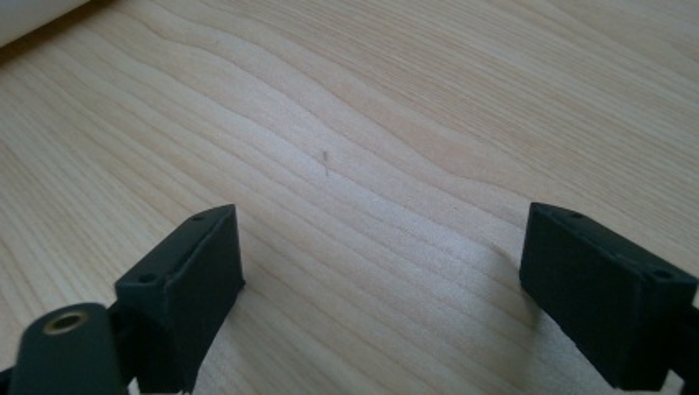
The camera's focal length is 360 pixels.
Camera-to-spot at (356, 227) range? No need to be exact. Tell me briefly.
=> Roughly 11 centimetres from the viewpoint.
the spot at (215, 66) or the spot at (371, 224) nearer to camera
Tell me briefly.
=> The nearer one is the spot at (371, 224).
Checking: how far is the spot at (177, 125) from my camera right now? No need to be exact. Tell me briefly.
=> It's 13 centimetres away.
What's the length of the vector from the spot at (640, 112) to the spot at (177, 125)? No need to be exact. Tell me briefly.
=> Estimated: 17 centimetres.
How distant is the spot at (183, 114) from the spot at (534, 139)? No need to be exact. Tell me briefly.
=> roughly 13 centimetres
Checking: how far is the spot at (215, 66) from the spot at (356, 227)? No need to be exact. Tell me briefly.
=> The distance is about 9 centimetres.
I'd like the distance from the camera to the spot at (640, 112). No need to be exact. Tell me briefly.
=> The depth is 13 centimetres.
